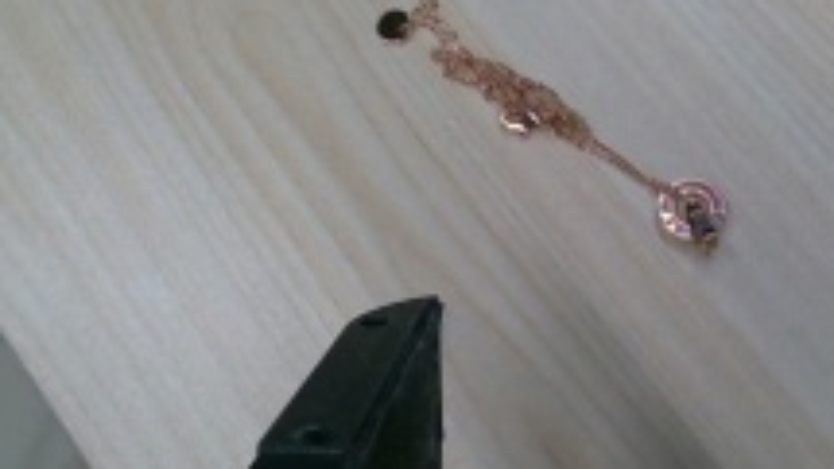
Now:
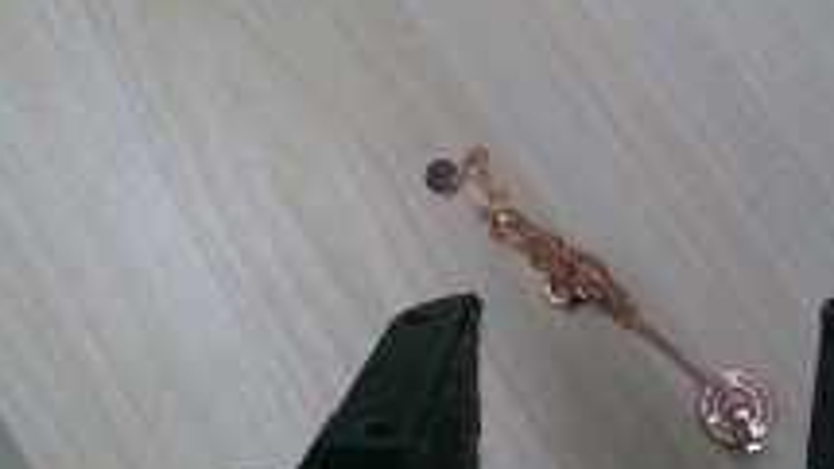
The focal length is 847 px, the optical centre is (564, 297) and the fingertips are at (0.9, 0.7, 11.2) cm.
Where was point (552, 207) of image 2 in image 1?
[502, 44]
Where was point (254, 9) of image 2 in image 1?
out of view
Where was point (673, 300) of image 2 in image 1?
[623, 118]
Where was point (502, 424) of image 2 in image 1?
[469, 258]
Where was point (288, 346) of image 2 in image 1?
[255, 195]
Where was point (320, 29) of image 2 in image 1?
out of view
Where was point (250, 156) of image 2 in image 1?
[211, 23]
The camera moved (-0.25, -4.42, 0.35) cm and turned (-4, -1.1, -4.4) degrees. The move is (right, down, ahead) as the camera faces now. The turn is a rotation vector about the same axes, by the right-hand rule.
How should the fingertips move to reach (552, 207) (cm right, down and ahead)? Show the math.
Same point in image 1: (502, 44)
Lens distortion: small
With the camera's turn undone = (502, 44) rotated by (4, 1.1, 4.4) degrees = (539, -25)
Parallax in y = -25 - 207 = -232 px
Pixels from centre = -25 - 297 = -322 px
Depth = (focal length · move down - pixels from centre · move ahead) / parallax = (847 · (-4.42) - (-322) · 0.35) / (-232) = (-3743.74 - (-112.7)) / (-232) = -3631.04 / (-232) = 15.7 cm
Right of the camera = (x - centre x) · depth / focal length = (552 - 564) · 15.7 / 847 = -0.2 cm
Down from the camera = (y - centre y) · depth / focal length = (207 - 297) · 15.7 / 847 = -1.7 cm
From the fingertips = (right, down, depth) - fingertips = (-0.2, -1.7, 15.7) - (0.9, 0.7, 11.2) = (-1.1, -2.4, 4.5) cm
Between the fingers? no
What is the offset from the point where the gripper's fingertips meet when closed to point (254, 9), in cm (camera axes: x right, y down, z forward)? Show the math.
Same point in image 1: out of view, so can't triangulate
Estimated depth ≈ 16.2 cm
Right of the camera = (x - centre x) · depth / focal length = (254 - 564) · 16.2 / 847 = -5.9 cm
Down from the camera = (y - centre y) · depth / focal length = (9 - 297) · 16.2 / 847 = -5.5 cm
From the fingertips = (right, down, depth) - fingertips = (-5.9, -5.5, 16.2) - (0.9, 0.7, 11.2) = (-6.8, -6.2, 5.0) cm
Between the fingers? no
